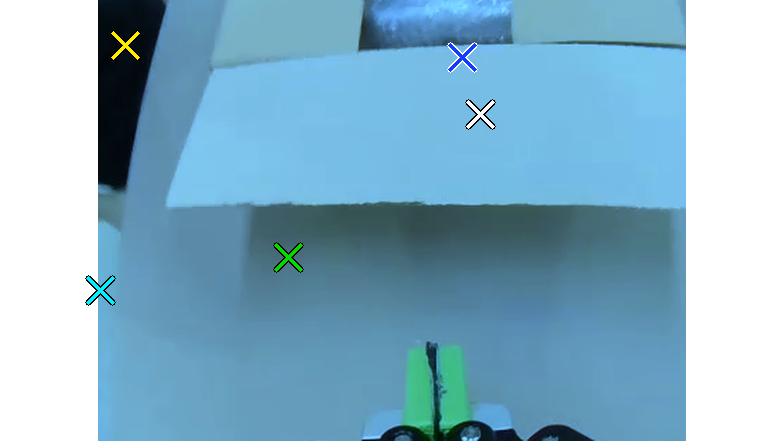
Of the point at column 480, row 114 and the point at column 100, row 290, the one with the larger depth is the point at column 100, row 290.
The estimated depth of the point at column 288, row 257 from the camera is 42.9 centimeters.
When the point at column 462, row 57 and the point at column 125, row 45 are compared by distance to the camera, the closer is the point at column 462, row 57.
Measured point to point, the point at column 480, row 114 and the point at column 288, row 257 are 22.0 centimeters apart.
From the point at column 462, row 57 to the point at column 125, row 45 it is 49.3 centimeters.
